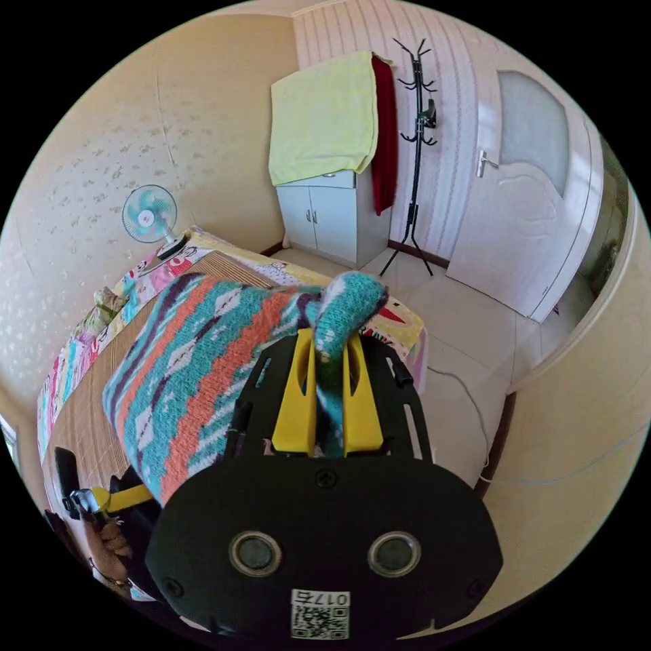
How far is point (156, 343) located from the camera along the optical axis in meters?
0.220

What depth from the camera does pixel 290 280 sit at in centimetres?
45.7

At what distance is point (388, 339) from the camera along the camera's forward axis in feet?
0.842

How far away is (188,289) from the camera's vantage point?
262 mm

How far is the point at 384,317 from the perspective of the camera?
27.9cm

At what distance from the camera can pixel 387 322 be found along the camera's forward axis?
273 mm
